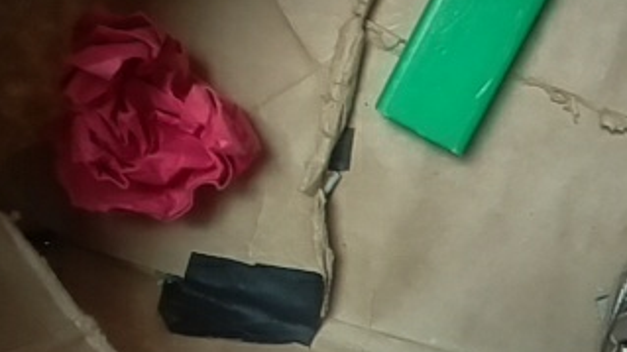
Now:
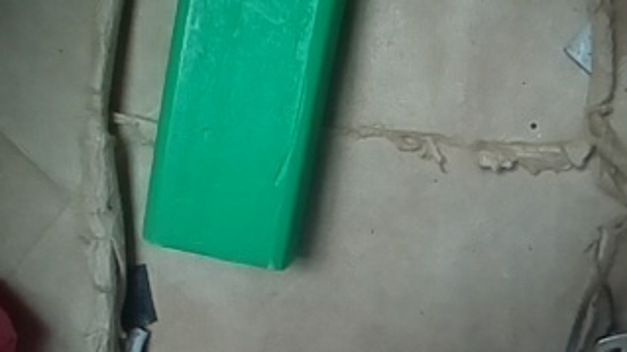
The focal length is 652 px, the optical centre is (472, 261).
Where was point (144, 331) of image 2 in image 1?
[338, 174]
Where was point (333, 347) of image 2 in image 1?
[465, 220]
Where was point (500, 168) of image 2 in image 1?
[614, 129]
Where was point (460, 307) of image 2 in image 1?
[560, 216]
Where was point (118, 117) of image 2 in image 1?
[369, 23]
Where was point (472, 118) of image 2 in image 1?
[605, 92]
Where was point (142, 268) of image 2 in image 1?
[351, 131]
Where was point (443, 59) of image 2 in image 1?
[597, 49]
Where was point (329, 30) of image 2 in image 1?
[538, 9]
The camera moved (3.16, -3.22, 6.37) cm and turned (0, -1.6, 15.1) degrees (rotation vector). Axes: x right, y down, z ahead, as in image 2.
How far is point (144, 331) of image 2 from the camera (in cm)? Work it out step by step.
Same point in image 1: (338, 174)
Lens distortion: too large to triangulate
Depth by eye ≈ 14.5 cm
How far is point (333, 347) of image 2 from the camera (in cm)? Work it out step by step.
Same point in image 1: (465, 220)
Lens distortion: small
Without the rotation = (465, 220) rotated by (0, 1.6, -15.1) degrees = (473, 221)
Shift in x = 473 − 333 = 140 px
Pixels from centre = 473 − 472 = 1 px
Depth = (focal length × move right − pixels from centre × move ahead) ÷ shift = (652 × 3.16 − 1 × 6.37) ÷ 140 = (2060.32 − 6.37) ÷ 140 = 2053.95 ÷ 140 = 14.7 cm
